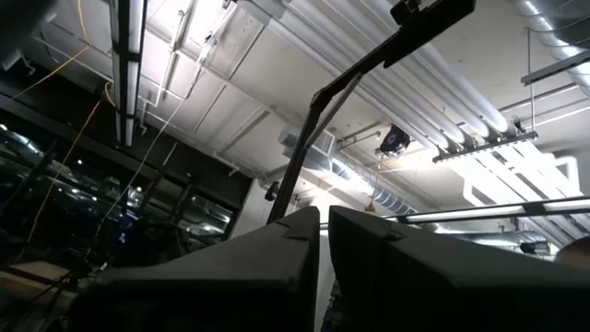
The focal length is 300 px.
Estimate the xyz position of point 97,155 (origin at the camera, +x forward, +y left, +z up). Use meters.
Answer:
(4.220, 2.850, 0.193)

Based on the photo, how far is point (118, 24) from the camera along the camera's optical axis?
5.796 ft

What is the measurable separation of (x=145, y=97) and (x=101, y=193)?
4.825 ft

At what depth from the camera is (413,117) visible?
2267mm

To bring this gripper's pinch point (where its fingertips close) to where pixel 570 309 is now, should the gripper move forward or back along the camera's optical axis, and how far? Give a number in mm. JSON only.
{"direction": "back", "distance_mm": 74}

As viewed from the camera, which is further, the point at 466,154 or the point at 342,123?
the point at 342,123

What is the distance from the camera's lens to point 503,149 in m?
2.150

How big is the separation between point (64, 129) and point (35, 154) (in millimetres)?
470

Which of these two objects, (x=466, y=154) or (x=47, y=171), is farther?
(x=47, y=171)

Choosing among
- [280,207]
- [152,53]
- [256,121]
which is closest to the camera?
[280,207]

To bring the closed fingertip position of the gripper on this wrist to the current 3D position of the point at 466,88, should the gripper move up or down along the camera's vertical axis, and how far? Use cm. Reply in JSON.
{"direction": "up", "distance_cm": 53.3}

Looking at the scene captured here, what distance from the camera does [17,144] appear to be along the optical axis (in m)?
3.791

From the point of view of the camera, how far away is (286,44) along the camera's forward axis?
257.5 centimetres

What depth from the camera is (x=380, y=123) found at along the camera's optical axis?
3158 mm

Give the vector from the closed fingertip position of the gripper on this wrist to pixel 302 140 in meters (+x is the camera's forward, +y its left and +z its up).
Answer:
(0.861, -0.009, 0.111)

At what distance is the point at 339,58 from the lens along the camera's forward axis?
2.040 metres

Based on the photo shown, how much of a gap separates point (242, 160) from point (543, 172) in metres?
3.977

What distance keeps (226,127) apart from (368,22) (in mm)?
2899

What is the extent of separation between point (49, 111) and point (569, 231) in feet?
20.372

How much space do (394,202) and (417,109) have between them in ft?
5.683

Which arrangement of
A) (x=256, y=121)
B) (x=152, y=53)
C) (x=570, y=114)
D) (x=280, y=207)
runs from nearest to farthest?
(x=280, y=207), (x=570, y=114), (x=152, y=53), (x=256, y=121)

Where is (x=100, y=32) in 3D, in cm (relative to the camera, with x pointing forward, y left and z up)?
(326.2, 217.8, 150.6)

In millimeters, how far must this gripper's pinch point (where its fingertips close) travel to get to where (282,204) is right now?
781

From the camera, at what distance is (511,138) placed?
204.2 cm

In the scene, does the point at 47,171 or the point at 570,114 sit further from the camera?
the point at 47,171

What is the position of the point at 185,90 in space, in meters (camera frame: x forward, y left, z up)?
(3.757, 1.405, 0.986)

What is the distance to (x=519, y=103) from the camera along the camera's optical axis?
84.82 inches
